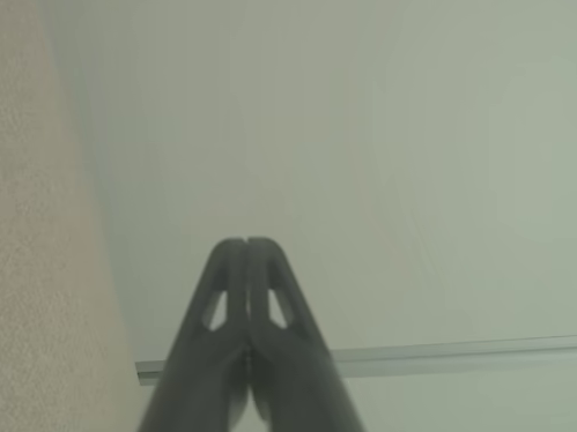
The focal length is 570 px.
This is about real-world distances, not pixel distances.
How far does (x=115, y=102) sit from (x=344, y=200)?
1.141 feet

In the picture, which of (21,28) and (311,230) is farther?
(311,230)

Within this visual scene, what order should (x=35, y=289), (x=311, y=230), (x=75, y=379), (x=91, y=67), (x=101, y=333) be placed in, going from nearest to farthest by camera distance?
(x=35, y=289) < (x=75, y=379) < (x=101, y=333) < (x=91, y=67) < (x=311, y=230)

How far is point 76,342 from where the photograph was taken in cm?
36.7

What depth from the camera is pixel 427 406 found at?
0.989 meters

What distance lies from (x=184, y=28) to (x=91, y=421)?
0.497 meters

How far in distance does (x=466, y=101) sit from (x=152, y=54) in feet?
1.363

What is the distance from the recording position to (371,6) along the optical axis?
0.701 meters

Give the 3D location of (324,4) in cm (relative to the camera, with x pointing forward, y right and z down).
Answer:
(69.9, 4.4, -26.0)

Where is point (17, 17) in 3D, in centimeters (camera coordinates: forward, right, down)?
(32.6, -16.0, -11.8)

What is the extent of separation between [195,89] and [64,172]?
39.1 centimetres

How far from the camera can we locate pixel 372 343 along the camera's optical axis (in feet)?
3.112

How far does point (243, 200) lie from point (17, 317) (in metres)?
0.549

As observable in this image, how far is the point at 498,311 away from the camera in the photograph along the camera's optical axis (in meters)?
0.916

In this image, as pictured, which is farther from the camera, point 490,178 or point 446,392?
point 446,392

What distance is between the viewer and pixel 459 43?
0.723 meters

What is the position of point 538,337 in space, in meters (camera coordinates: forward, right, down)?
(0.932, 0.402, 0.198)

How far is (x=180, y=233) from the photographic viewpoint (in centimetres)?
84.4

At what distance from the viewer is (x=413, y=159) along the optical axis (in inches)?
31.58

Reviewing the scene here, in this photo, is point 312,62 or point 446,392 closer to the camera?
point 312,62

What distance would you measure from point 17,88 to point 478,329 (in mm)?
812

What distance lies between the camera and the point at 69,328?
1.166ft

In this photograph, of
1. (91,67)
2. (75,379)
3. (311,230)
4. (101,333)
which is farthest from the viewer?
(311,230)
